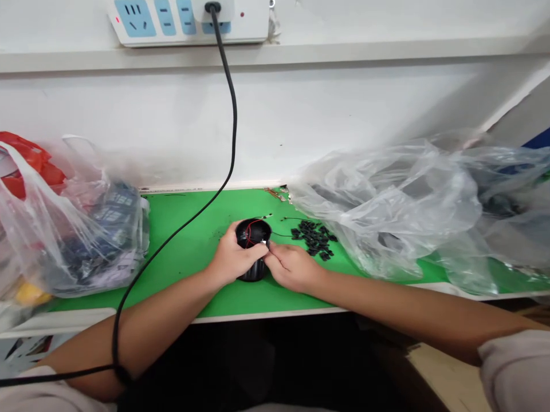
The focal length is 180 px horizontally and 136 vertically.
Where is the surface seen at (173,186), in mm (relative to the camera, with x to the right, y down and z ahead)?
(-276, -70, 452)

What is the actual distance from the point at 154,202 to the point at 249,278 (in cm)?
34.5

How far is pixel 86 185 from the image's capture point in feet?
0.84

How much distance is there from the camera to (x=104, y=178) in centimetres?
26.1

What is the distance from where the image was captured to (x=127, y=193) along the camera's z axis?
0.34 metres

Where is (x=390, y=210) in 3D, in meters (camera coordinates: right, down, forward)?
(0.174, 0.009, 0.315)

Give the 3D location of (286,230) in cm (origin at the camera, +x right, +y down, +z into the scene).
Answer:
(2.2, 7.2, 40.7)

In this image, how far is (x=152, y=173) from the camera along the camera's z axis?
0.41 metres

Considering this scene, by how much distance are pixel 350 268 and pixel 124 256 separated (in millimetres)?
394

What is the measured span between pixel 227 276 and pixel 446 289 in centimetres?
37.1

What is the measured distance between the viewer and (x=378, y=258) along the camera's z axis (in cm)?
35.2

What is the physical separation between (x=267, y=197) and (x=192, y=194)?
201mm

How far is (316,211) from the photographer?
33.0 cm

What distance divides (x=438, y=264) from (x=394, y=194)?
0.638 ft

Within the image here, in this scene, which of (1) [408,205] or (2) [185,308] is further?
(1) [408,205]

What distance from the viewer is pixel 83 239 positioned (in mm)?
196

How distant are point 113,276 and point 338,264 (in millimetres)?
386

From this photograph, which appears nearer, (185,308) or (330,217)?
(185,308)

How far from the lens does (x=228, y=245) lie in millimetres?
286

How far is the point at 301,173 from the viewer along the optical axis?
0.51m

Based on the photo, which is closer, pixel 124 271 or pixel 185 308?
pixel 185 308
